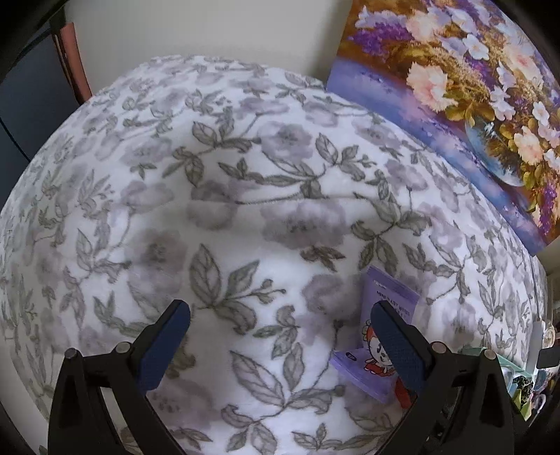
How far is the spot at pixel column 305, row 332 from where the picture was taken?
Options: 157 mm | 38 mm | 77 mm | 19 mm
157 mm
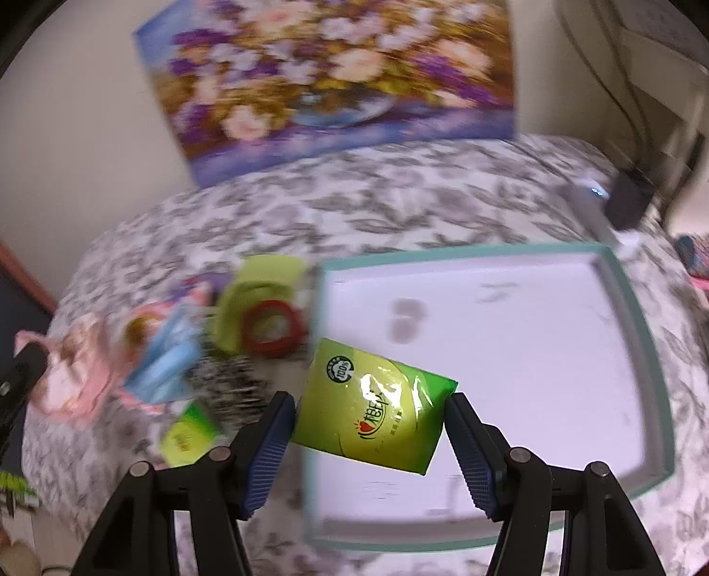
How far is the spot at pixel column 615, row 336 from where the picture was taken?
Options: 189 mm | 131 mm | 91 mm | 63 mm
189 mm
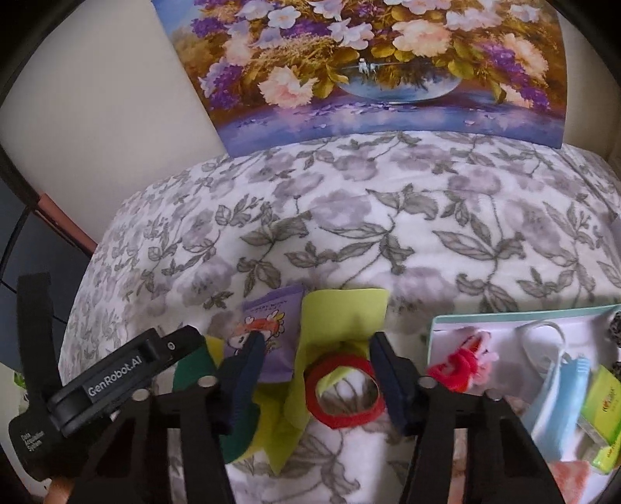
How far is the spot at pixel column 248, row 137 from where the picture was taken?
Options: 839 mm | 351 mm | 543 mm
351 mm
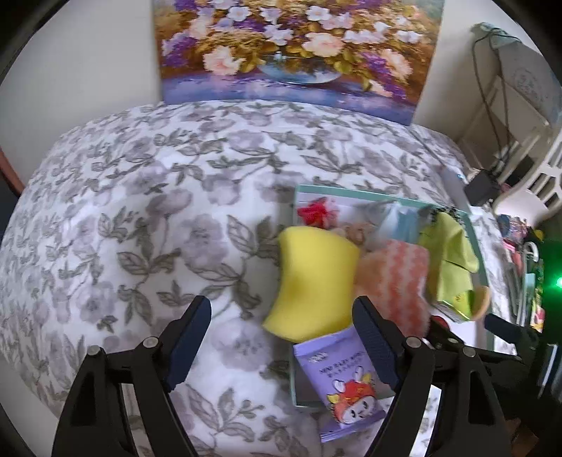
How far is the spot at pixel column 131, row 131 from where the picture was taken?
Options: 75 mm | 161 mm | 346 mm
346 mm
